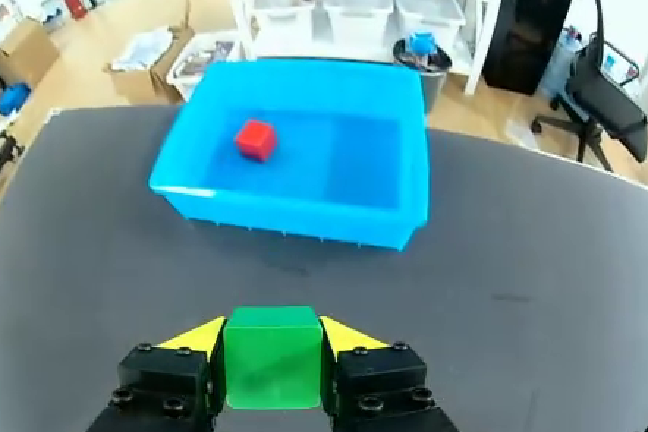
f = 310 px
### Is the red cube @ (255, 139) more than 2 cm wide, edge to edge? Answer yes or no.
yes

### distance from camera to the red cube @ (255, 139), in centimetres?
Its depth is about 30.1 cm.

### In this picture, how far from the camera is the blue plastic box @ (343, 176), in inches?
Approximately 11.8 in.

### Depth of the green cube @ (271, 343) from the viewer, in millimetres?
96 mm from the camera.

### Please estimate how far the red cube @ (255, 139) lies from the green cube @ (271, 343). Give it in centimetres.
That's roughly 23.5 cm.

